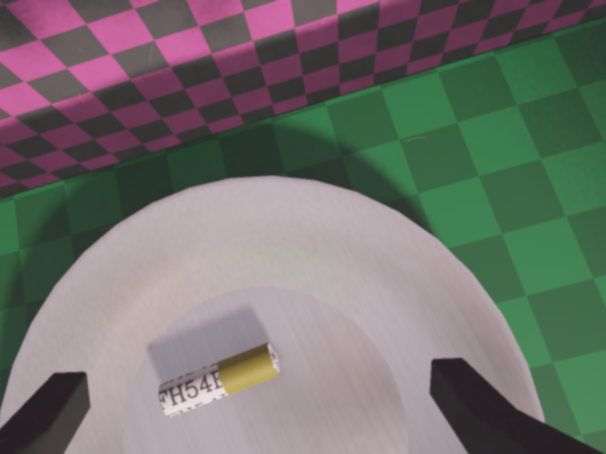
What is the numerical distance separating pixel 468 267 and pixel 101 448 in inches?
7.03

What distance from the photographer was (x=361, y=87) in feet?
1.301

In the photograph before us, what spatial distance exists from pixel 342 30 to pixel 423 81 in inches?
3.96

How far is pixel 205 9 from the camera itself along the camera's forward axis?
10.55 inches

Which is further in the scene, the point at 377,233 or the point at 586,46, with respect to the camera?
the point at 586,46

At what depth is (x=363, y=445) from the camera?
200 millimetres

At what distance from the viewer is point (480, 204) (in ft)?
0.743

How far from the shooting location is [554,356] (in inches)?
8.20

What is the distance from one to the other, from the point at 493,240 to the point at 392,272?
2.06 inches

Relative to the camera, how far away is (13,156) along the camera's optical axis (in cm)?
35.1

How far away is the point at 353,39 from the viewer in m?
0.332

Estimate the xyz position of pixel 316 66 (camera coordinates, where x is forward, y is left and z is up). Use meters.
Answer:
(0.351, -0.010, 0.116)

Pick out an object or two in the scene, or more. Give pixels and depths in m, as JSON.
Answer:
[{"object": "plate", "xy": [287, 290], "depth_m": 0.218}, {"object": "battery", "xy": [218, 379], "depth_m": 0.197}]

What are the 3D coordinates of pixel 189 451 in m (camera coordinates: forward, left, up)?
(0.205, 0.048, -0.096)

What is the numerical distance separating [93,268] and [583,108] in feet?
0.773

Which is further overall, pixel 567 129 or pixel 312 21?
pixel 312 21

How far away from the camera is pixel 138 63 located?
294 mm

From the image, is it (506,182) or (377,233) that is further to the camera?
(506,182)
